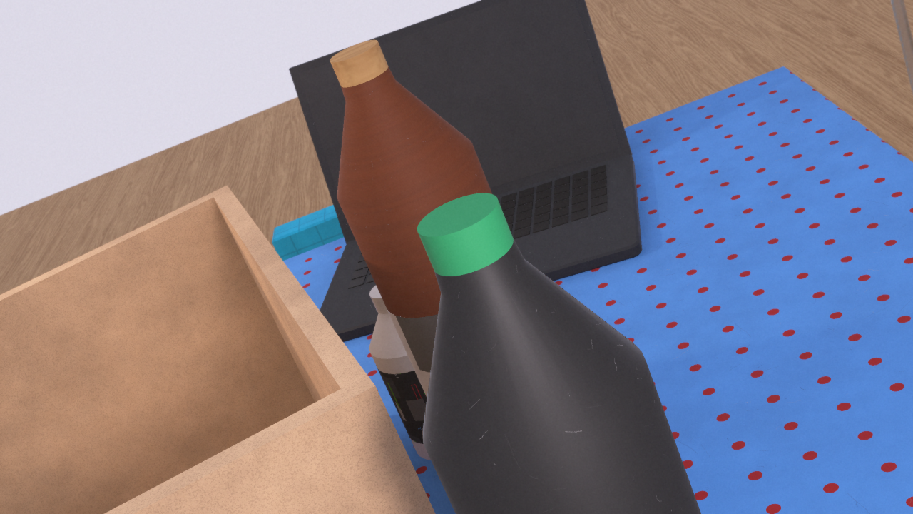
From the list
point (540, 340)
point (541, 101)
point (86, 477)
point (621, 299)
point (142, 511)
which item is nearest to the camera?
point (540, 340)

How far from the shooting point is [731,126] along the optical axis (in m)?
1.233

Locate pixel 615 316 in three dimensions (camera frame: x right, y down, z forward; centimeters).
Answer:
(12.7, 4.7, 97.7)

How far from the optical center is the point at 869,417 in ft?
2.460

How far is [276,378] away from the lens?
939 millimetres

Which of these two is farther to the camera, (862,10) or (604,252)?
(862,10)

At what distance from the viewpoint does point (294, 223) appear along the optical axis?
2.491 metres

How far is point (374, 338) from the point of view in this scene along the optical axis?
86.7 centimetres

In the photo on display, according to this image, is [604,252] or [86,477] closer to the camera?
[86,477]

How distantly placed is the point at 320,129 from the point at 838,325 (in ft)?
2.073

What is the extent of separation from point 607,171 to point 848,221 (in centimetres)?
29.6

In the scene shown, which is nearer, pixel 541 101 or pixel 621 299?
pixel 621 299

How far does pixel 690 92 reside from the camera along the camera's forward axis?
11.318 feet

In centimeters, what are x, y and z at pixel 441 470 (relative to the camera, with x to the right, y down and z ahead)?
(-0.6, 7.7, 44.2)

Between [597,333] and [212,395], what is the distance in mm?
549

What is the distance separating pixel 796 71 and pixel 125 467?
2.725 meters

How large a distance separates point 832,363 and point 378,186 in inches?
13.09

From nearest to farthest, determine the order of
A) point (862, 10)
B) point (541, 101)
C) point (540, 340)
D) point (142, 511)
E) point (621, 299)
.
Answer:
point (540, 340) < point (142, 511) < point (621, 299) < point (541, 101) < point (862, 10)

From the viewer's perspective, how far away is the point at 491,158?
4.147ft

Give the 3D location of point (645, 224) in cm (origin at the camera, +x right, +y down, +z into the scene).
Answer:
(17.0, -2.9, 110.5)

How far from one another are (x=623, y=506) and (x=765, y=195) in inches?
27.01

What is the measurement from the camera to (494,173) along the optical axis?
1265 mm

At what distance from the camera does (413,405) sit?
86.8 cm
